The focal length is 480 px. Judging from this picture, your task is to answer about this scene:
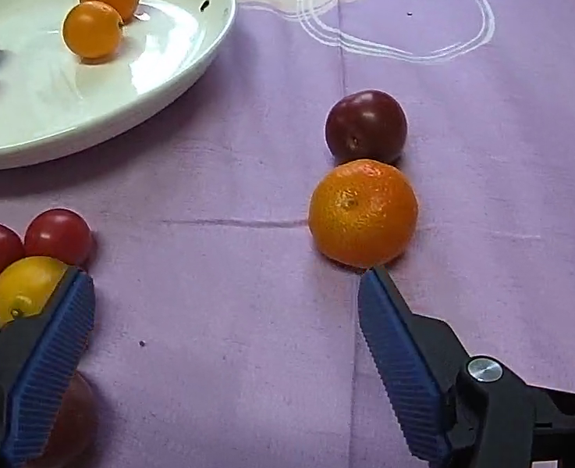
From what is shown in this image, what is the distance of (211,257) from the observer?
198mm

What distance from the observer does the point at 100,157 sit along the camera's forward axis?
231 millimetres

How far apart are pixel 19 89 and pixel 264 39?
0.17 metres

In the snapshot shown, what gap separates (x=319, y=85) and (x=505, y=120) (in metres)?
0.11

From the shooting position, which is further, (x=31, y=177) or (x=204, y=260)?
(x=31, y=177)

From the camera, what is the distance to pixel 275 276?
19.4 cm

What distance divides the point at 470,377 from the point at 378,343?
3.2 cm

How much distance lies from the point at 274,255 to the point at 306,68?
0.13 metres

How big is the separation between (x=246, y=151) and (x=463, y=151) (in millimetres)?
110

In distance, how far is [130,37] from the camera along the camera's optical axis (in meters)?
0.30

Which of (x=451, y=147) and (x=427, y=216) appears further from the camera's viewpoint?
(x=451, y=147)

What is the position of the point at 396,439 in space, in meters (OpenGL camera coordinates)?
(0.038, -0.071, -0.152)

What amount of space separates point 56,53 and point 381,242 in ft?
0.83

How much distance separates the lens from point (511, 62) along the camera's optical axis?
275mm

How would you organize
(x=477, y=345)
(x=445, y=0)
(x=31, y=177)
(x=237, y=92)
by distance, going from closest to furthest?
(x=477, y=345) < (x=31, y=177) < (x=237, y=92) < (x=445, y=0)

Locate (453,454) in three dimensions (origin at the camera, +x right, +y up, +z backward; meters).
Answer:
(0.028, -0.037, -0.070)

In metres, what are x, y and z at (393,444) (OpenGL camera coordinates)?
(0.037, -0.072, -0.150)

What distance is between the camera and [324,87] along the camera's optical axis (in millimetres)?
266

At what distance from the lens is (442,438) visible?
7.3 centimetres

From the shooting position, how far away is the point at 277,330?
0.18 meters

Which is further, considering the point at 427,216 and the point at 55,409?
the point at 427,216

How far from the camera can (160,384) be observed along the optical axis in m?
0.16

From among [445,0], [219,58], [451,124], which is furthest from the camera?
[445,0]
